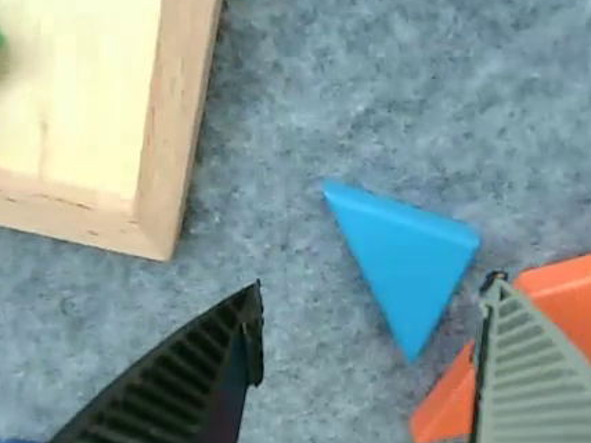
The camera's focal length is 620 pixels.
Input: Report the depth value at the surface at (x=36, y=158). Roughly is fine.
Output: Approx. 13 cm
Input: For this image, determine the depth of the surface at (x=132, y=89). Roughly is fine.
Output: Approx. 13 cm
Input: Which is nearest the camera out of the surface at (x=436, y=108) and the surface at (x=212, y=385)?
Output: The surface at (x=212, y=385)
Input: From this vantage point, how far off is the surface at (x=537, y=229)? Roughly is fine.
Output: Approx. 14 cm
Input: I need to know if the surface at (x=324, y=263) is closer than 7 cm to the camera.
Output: No
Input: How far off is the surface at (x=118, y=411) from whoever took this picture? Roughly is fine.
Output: Approx. 9 cm
